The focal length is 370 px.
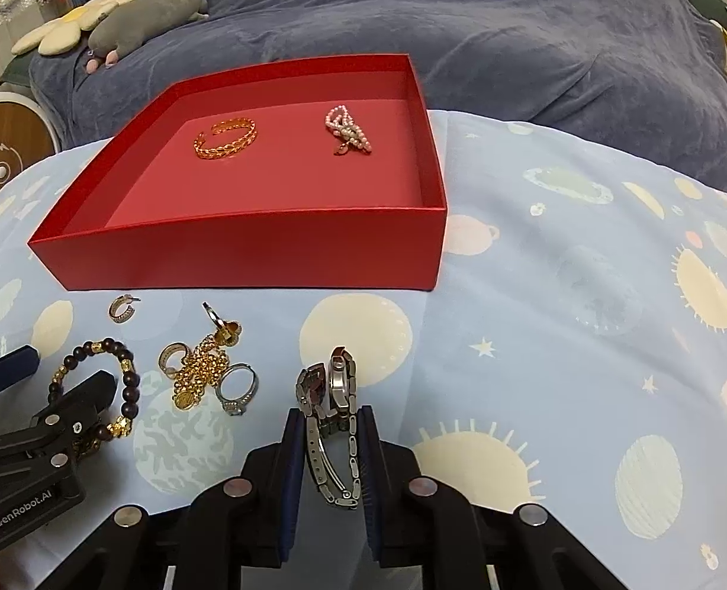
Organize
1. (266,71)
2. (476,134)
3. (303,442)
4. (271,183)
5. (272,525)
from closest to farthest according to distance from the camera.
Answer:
(272,525), (303,442), (271,183), (476,134), (266,71)

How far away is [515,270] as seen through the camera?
18.0 centimetres

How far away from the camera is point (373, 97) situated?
12.44 inches

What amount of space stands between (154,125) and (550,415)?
0.377 meters

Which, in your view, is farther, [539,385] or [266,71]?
[266,71]

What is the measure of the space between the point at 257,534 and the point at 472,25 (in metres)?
0.845

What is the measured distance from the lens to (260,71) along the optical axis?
0.295 meters

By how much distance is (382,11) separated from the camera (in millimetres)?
639

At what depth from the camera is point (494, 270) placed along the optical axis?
0.181 meters

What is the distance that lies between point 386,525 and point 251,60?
2.849 ft

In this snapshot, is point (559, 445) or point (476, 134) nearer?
point (559, 445)

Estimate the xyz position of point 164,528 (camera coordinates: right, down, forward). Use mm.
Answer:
(-42, 49, 57)

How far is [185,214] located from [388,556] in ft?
0.779

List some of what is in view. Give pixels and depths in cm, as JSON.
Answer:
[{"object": "pale blue cloth", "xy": [595, 324], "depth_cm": 15.8}]

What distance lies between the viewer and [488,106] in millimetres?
635

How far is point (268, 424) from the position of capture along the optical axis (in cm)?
13.8

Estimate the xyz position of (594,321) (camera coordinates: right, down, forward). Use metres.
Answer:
(0.118, 0.011, 0.159)

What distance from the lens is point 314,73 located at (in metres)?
0.298
